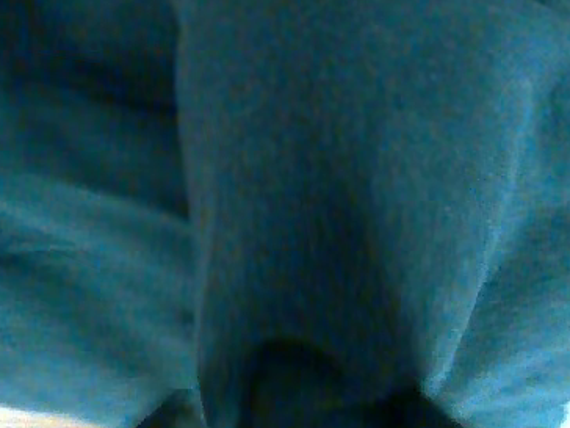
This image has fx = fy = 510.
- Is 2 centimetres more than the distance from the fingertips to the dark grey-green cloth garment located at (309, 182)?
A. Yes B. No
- B. No
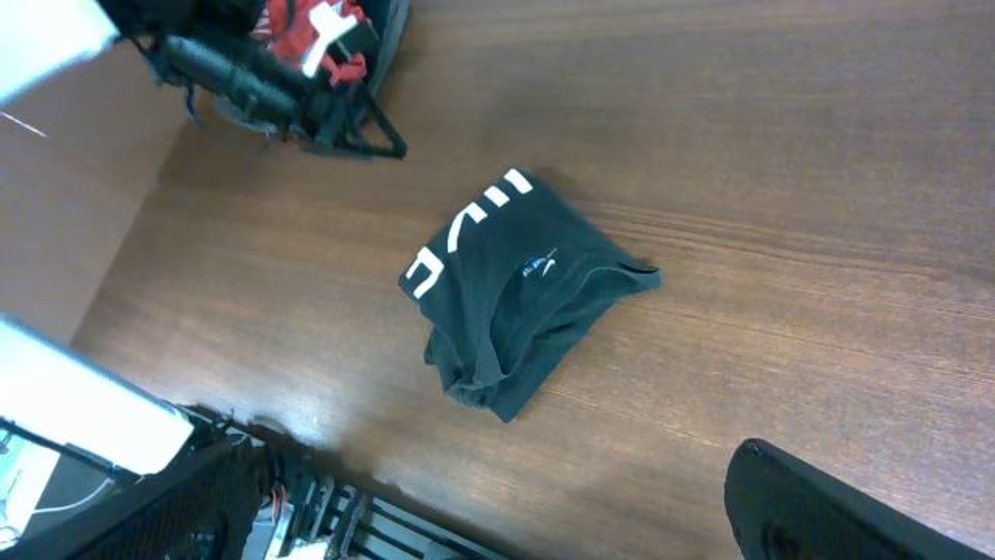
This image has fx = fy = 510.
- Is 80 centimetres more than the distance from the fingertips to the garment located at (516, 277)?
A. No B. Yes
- B. Yes
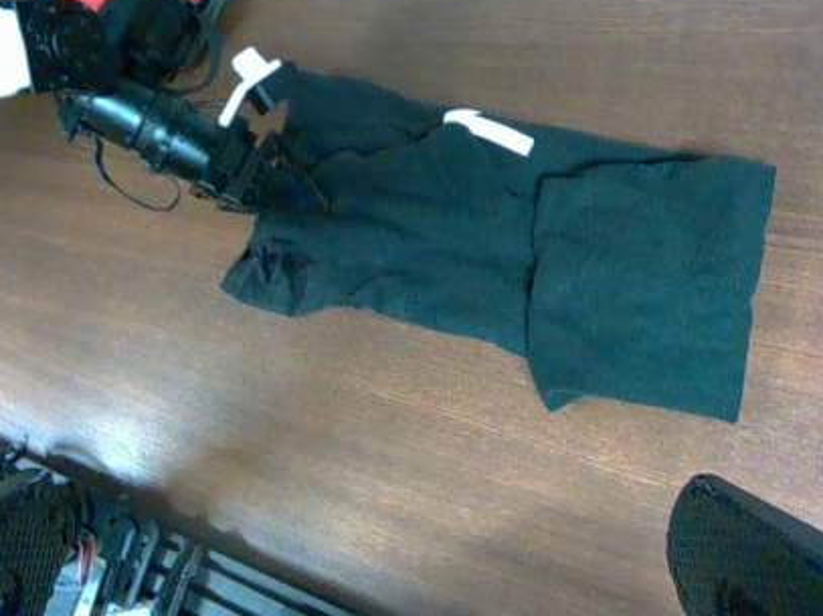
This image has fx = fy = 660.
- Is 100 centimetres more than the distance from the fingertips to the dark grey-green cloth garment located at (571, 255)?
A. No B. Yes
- B. Yes
